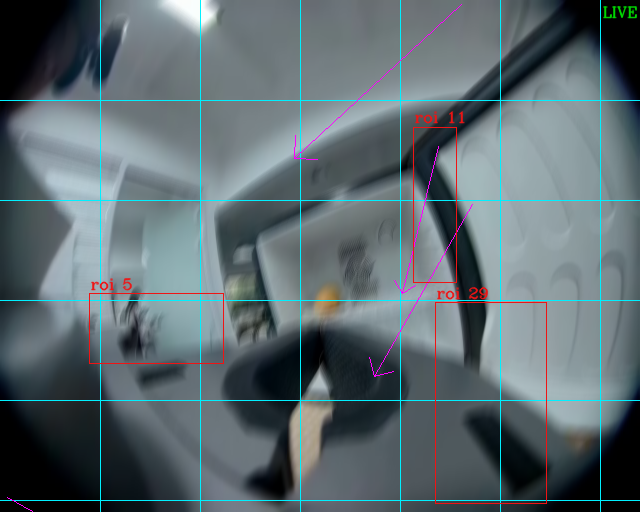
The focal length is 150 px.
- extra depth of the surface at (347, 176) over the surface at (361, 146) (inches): 31.8
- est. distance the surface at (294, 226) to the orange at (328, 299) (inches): 8.1
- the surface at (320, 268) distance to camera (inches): 21.1
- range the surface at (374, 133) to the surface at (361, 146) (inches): 64.1
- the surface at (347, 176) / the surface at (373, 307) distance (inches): 138.2
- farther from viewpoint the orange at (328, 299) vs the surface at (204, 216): surface at (204, 216)
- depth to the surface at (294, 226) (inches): 13.4
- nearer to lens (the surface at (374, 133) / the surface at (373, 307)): surface at (373, 307)
